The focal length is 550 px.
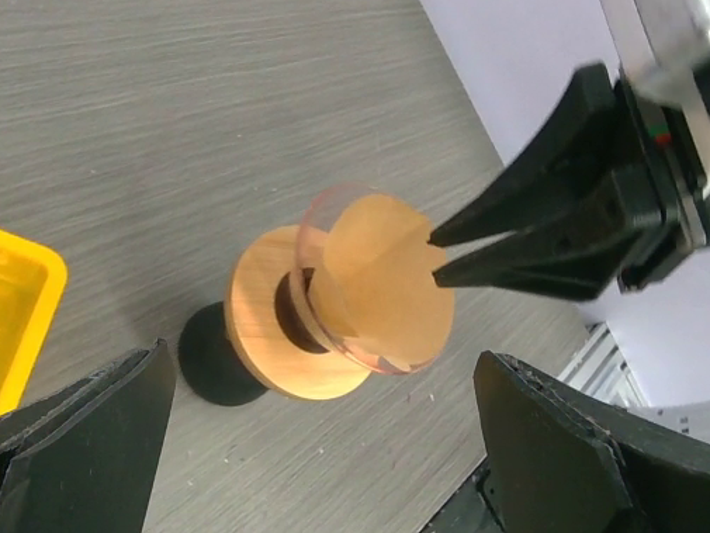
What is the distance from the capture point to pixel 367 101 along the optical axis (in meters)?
0.697

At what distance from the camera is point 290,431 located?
0.488 m

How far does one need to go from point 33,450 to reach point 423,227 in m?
0.269

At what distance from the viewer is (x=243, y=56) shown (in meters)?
0.595

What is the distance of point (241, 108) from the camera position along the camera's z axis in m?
0.570

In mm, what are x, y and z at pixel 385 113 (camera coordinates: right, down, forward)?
(39, -194, 712)

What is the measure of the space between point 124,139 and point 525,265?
377 mm

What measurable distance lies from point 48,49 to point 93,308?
0.228 m

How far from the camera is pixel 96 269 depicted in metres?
0.429

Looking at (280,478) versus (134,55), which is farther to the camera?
(134,55)

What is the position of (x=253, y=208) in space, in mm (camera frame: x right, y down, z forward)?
(-99, -56, 540)

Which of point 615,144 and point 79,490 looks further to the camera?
point 615,144

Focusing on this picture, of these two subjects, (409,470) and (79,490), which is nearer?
(79,490)

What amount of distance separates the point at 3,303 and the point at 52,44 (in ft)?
0.764

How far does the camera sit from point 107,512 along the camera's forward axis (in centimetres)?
10.0

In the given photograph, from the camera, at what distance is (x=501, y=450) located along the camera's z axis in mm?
125

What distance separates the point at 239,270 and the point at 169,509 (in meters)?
0.205

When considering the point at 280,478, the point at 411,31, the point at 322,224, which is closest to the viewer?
the point at 322,224

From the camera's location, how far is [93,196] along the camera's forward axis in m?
0.446

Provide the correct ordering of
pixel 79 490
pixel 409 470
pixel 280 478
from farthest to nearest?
1. pixel 409 470
2. pixel 280 478
3. pixel 79 490

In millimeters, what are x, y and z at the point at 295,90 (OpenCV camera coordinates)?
(-67, -197, 626)

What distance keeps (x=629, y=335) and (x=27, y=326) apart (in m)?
0.831

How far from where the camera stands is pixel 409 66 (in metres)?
0.776
